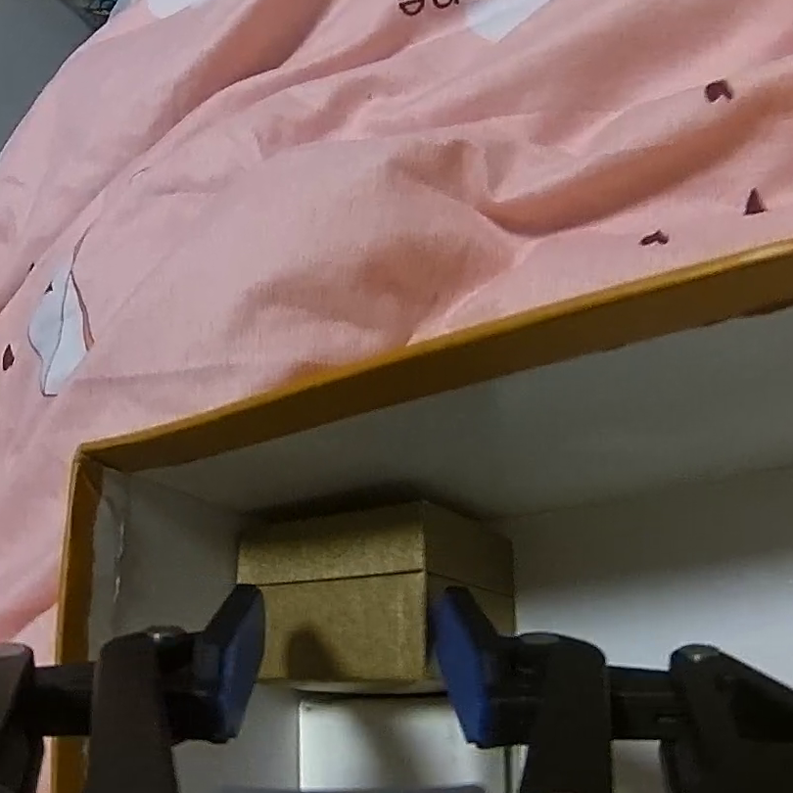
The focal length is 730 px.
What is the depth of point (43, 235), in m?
0.389
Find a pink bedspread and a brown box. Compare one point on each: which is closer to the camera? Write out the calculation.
Pink bedspread: at (447, 50), depth ≈ 30.9 cm
Brown box: at (349, 584), depth ≈ 17.9 cm
Depths: 17.9 < 30.9
Closer: brown box
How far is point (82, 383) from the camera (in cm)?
27.4
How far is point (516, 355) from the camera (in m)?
0.114
